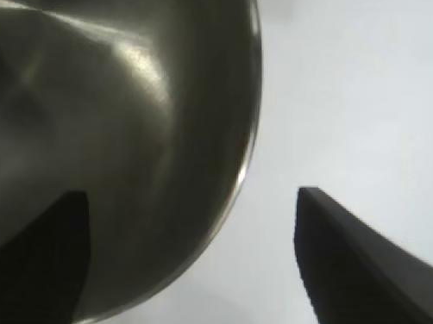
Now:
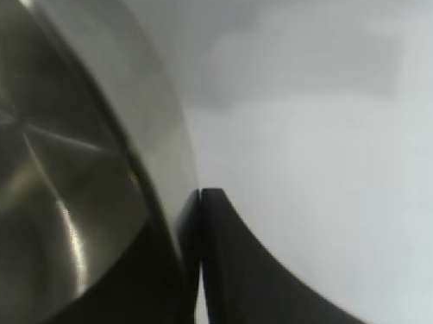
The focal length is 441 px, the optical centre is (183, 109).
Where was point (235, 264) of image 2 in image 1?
on the gripper
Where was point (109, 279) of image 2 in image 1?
on the gripper
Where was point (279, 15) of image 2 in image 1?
out of view
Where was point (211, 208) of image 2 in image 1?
on the gripper
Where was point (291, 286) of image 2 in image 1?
on the gripper
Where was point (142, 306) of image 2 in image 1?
on the gripper
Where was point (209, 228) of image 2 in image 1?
on the gripper
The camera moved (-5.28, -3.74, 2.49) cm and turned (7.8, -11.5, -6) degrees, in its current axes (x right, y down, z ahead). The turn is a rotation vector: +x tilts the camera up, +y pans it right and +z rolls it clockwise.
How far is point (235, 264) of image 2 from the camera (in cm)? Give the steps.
Same point in image 1: it moves with the camera, so can't triangulate
Depth by eye: about 8.1 cm
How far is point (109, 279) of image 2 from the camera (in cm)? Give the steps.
Same point in image 1: it moves with the camera, so can't triangulate
Depth by eye: about 7.7 cm
